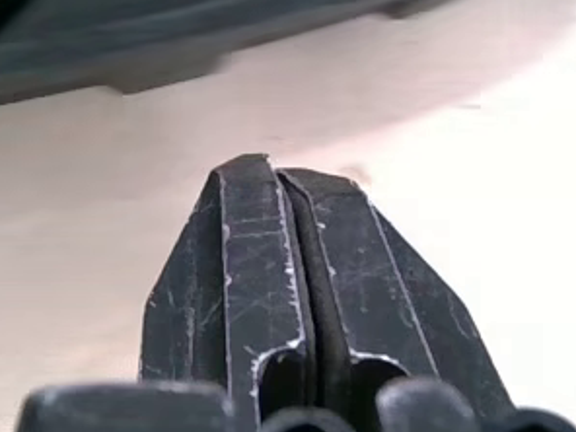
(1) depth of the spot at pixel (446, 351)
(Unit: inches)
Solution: 2.6 in.
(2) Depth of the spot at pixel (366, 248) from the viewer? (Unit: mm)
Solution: 75 mm.
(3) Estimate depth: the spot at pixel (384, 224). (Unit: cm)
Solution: 7.9 cm.
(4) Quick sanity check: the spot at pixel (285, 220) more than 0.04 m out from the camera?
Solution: Yes.
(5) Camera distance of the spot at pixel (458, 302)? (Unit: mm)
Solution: 71 mm.
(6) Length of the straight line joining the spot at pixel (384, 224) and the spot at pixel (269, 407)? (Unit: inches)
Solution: 0.9 in.
